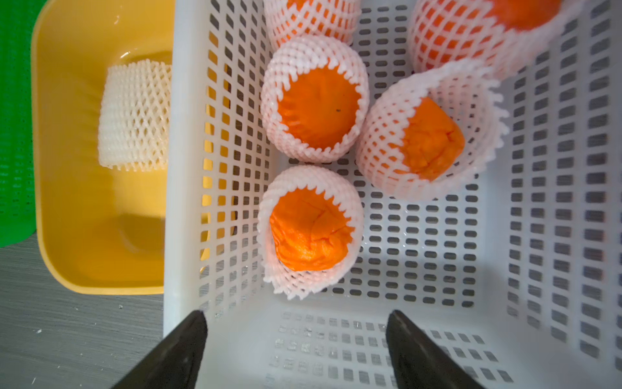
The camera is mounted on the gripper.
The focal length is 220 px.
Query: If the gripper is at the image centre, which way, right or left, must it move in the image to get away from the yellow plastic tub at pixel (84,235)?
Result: right
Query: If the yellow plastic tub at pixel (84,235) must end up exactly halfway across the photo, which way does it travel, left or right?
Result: right
